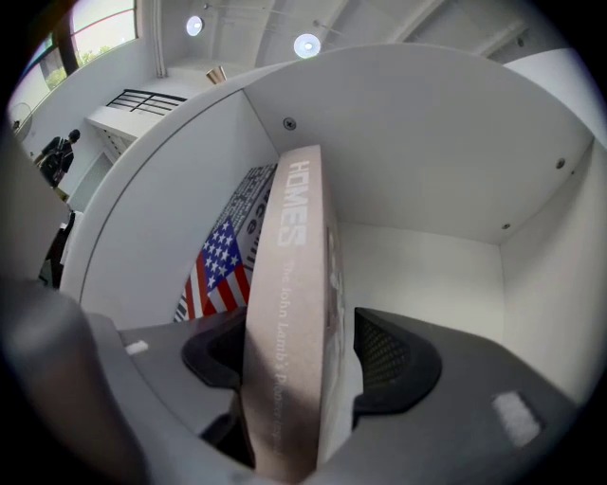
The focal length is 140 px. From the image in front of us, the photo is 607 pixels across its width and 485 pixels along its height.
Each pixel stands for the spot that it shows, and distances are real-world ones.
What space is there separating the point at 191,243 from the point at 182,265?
0.019 meters

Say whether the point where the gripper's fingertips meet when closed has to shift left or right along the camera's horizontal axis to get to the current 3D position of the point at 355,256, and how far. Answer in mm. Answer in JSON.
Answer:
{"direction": "right", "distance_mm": 94}

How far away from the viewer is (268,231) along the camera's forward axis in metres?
0.085

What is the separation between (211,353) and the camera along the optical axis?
0.041 meters

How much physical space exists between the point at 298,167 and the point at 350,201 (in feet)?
0.421

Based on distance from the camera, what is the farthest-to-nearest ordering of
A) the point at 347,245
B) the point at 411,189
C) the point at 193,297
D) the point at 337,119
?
the point at 347,245 → the point at 411,189 → the point at 337,119 → the point at 193,297

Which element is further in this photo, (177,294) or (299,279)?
(177,294)

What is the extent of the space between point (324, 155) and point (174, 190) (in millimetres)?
157

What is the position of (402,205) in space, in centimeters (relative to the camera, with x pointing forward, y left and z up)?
(18.1, -14.1, 5.0)

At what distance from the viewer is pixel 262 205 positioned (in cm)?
11.7

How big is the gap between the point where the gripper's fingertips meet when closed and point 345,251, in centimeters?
16.6

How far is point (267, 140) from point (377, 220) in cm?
20.6

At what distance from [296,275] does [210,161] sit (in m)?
0.116

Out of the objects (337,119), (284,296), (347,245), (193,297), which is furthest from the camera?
(347,245)

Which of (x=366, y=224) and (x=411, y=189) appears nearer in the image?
(x=411, y=189)

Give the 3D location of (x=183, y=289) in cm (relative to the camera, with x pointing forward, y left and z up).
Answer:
(9.2, 9.8, -4.0)

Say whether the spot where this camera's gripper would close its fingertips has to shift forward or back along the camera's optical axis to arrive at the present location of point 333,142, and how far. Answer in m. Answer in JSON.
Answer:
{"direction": "forward", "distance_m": 0.033}

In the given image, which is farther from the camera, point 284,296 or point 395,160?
point 395,160

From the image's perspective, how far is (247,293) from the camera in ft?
0.351

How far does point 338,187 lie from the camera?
7.78 inches

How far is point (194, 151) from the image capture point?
3.35 inches

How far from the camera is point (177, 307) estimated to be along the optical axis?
3.39 inches

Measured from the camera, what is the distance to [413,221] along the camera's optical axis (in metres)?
0.199

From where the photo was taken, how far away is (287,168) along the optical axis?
4.51 inches

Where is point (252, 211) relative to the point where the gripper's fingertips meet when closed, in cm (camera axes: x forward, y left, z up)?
(0.3, 3.5, 7.5)

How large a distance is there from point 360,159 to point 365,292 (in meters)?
0.189

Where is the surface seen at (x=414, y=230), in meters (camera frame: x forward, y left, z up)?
(0.213, -0.191, 0.016)
